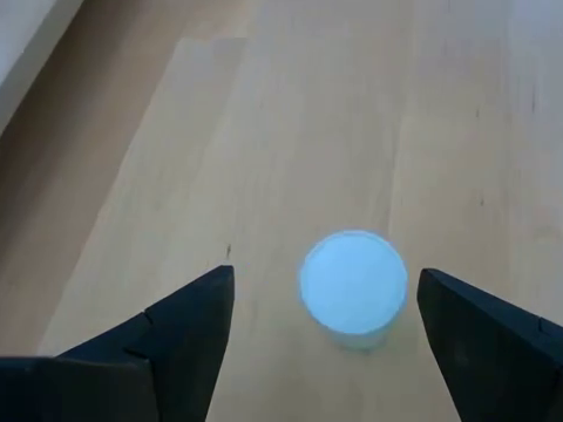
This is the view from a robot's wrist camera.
### How far must the arm move sideways so the gripper is aligned with the white cap at (353, 273)?
Right by 0.6cm

### How much up-down offset separates the white cap at (353, 273) from the TCP's approach line in the tool frame?
Up by 0.8cm

